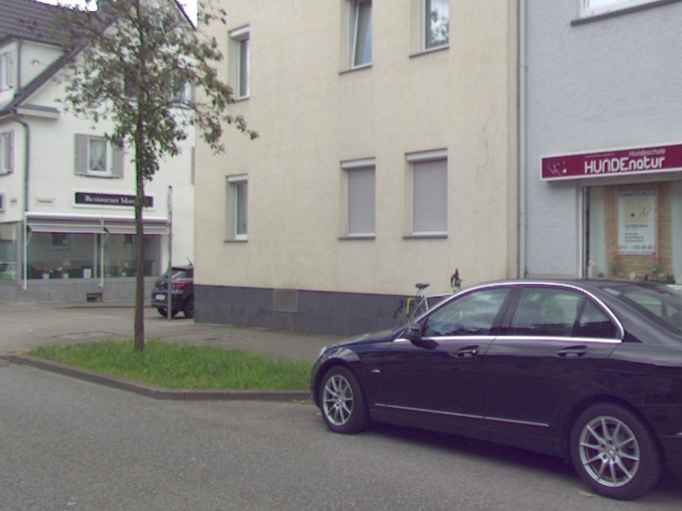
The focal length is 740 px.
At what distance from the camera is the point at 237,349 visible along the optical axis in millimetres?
10692

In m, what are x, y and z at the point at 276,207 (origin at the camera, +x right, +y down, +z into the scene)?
(-1.22, -0.93, 14.75)

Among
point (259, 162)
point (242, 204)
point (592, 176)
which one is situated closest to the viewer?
point (592, 176)

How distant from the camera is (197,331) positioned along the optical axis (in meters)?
14.0

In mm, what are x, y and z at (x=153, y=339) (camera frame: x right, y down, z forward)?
(-2979, 1320, 12621)

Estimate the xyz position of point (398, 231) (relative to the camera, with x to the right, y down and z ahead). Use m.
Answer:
(0.97, -0.38, 12.16)

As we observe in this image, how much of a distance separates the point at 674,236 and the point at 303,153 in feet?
23.6

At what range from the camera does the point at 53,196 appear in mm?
26487

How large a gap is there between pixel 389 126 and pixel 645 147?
179 inches

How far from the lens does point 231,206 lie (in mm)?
16228

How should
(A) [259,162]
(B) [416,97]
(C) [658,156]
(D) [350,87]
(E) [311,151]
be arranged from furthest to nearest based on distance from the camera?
(A) [259,162] > (E) [311,151] > (D) [350,87] > (B) [416,97] > (C) [658,156]

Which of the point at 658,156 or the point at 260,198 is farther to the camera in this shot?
the point at 260,198

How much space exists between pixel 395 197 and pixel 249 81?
4.85 metres

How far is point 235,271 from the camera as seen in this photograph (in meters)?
15.8

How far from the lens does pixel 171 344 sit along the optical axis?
11519 mm

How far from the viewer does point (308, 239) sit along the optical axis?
45.9 ft

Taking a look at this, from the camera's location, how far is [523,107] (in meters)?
10.5

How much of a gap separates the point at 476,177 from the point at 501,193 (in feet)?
1.70

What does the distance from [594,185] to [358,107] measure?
15.1ft

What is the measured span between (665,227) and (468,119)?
332cm

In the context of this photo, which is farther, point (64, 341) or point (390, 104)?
point (64, 341)

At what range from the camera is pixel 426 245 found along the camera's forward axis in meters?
11.7

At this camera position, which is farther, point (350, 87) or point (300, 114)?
point (300, 114)
